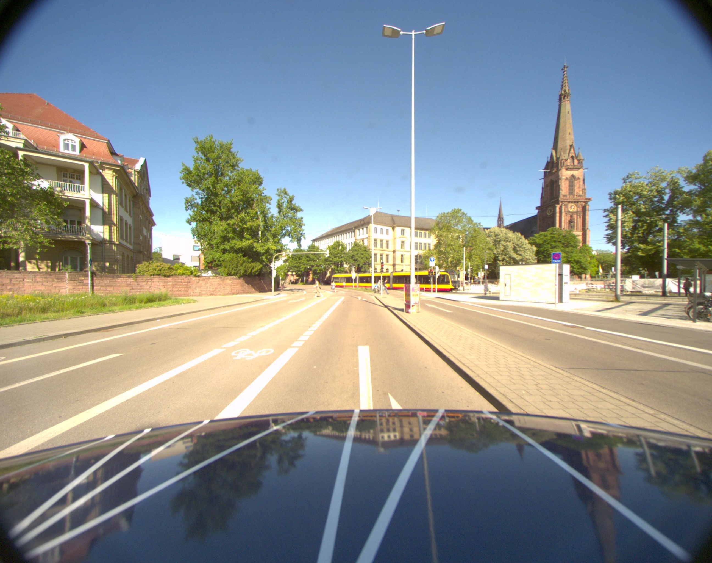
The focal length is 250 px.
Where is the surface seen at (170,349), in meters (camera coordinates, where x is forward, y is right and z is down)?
(6.69, -5.01, 1.75)

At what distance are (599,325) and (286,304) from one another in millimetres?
17475

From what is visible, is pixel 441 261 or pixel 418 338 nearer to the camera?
pixel 418 338

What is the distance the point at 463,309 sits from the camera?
15084 millimetres

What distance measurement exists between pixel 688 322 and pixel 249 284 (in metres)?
36.2

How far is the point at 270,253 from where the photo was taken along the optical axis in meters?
35.7

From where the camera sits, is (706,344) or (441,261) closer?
(706,344)

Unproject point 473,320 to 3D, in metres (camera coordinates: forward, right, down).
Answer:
(10.47, 4.86, 1.53)

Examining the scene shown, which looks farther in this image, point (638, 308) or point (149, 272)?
point (149, 272)

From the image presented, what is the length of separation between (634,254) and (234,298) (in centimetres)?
6040

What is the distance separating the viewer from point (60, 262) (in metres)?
27.5

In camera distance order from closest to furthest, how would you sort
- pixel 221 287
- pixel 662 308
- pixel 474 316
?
pixel 474 316
pixel 662 308
pixel 221 287

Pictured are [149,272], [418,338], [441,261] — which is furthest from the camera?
[441,261]

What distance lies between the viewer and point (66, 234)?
27.7m

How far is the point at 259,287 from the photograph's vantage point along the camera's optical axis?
116ft

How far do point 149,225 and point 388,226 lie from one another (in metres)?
59.9

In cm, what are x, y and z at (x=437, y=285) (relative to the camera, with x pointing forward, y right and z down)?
(3891, 1243, 13)

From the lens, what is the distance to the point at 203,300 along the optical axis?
2234cm

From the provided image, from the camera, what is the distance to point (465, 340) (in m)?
6.36

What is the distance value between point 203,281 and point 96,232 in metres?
15.0

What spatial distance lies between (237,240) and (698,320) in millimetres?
42060

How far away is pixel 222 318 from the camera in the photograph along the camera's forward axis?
12.5 metres

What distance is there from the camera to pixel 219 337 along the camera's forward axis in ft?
26.3
